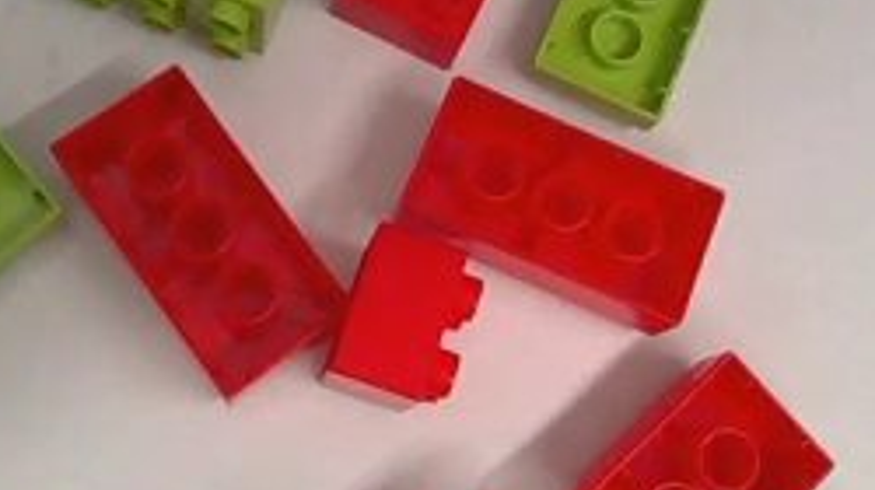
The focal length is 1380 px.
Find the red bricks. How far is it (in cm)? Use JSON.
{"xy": [551, 208], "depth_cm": 29.1}
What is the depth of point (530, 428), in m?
0.298
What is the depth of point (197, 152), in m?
0.286
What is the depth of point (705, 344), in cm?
30.8
